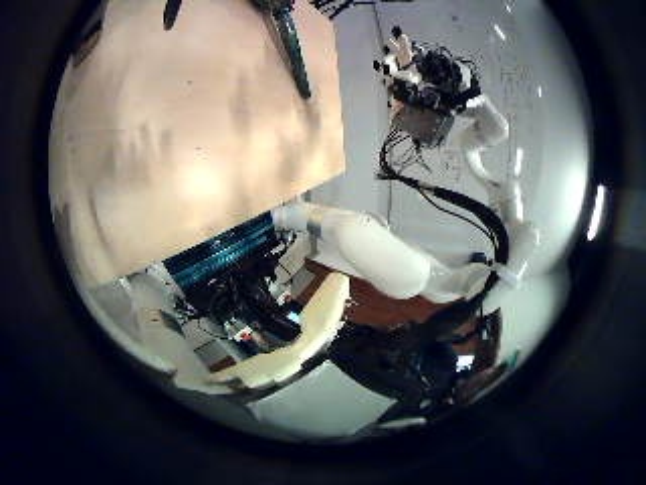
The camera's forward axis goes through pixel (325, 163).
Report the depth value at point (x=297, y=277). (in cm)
Its depth is about 134.4 centimetres.
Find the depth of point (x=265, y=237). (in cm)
Roughly 40.7 centimetres.
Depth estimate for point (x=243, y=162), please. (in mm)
315 millimetres or so.
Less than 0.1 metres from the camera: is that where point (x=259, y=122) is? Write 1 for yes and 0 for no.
0
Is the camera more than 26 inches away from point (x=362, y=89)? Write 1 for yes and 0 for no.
1
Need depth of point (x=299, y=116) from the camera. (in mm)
465 millimetres, roughly.
